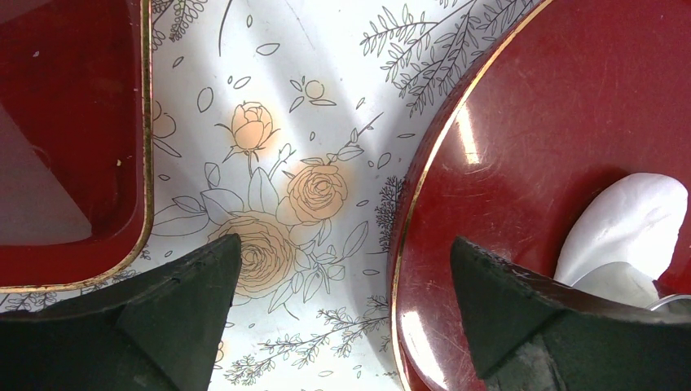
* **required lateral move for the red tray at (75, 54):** left
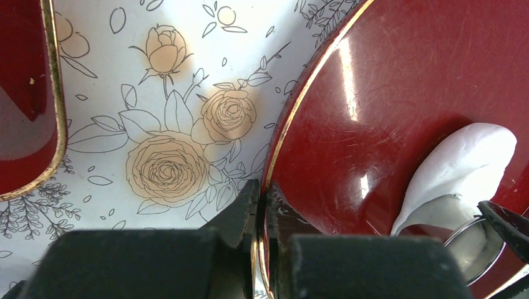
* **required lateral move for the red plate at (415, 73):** right
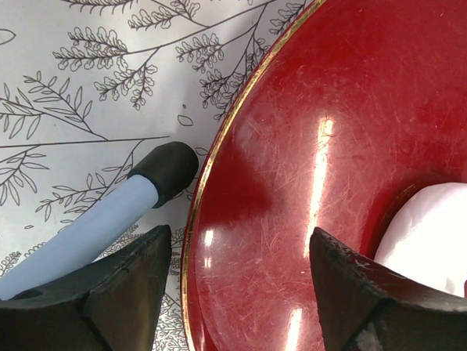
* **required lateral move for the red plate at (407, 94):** right
